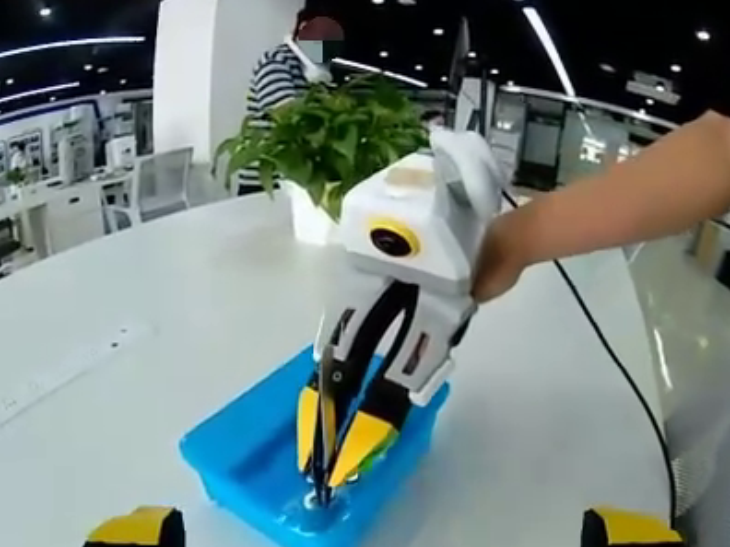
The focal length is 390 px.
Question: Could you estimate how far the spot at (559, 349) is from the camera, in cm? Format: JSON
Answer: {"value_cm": 43.5}

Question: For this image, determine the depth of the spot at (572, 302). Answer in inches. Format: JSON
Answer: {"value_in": 22.5}

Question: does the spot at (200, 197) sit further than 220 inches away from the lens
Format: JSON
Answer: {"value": false}

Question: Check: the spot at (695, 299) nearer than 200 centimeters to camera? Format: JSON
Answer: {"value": false}

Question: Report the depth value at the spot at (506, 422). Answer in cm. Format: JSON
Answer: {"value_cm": 31.1}

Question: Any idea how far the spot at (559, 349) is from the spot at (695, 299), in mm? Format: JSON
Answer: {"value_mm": 3787}

